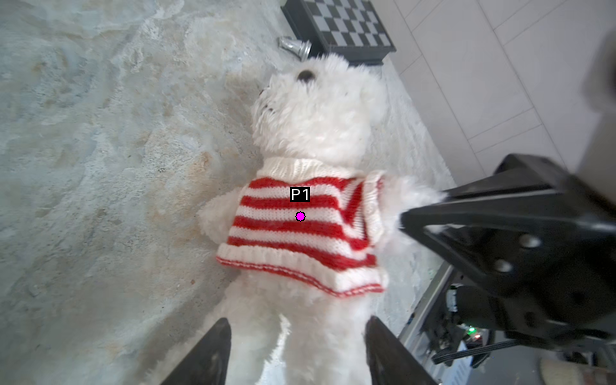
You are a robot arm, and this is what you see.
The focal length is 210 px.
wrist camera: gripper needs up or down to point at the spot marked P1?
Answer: Up.
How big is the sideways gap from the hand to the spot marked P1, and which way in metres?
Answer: Right by 0.003 m.
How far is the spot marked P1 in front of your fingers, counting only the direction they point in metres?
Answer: 0.068 m.
